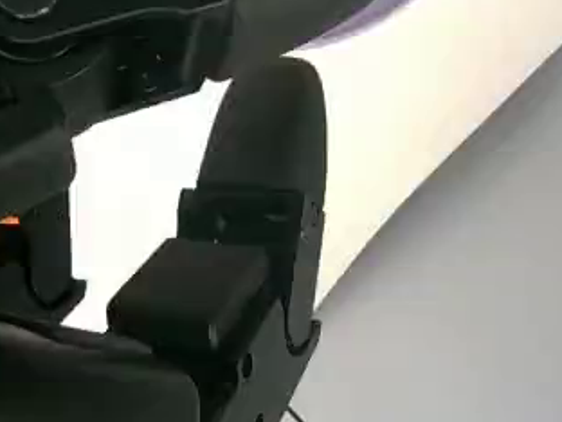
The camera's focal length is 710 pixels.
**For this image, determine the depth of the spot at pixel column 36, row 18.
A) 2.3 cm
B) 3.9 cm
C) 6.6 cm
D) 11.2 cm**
C) 6.6 cm

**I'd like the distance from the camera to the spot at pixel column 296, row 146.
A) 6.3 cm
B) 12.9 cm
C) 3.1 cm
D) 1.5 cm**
B) 12.9 cm

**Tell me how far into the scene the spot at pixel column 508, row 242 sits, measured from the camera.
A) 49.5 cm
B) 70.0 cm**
A) 49.5 cm

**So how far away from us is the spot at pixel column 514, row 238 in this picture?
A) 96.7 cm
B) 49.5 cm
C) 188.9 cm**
B) 49.5 cm

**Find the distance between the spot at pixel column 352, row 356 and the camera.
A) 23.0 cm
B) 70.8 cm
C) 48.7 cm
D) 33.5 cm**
C) 48.7 cm

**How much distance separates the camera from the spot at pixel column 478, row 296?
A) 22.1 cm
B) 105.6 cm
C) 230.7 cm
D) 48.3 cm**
D) 48.3 cm

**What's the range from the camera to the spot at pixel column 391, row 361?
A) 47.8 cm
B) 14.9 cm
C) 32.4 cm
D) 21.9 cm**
A) 47.8 cm

